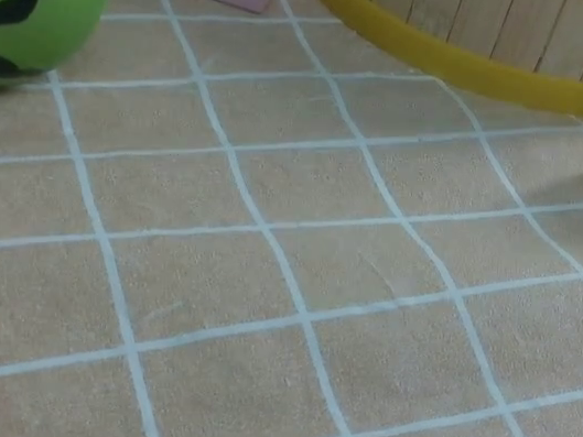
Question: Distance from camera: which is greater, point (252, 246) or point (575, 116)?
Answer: point (575, 116)

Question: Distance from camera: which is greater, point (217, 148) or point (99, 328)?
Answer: point (217, 148)

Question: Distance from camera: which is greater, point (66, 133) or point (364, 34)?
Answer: point (364, 34)

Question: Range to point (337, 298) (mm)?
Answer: 281

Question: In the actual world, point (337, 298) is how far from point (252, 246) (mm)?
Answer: 30

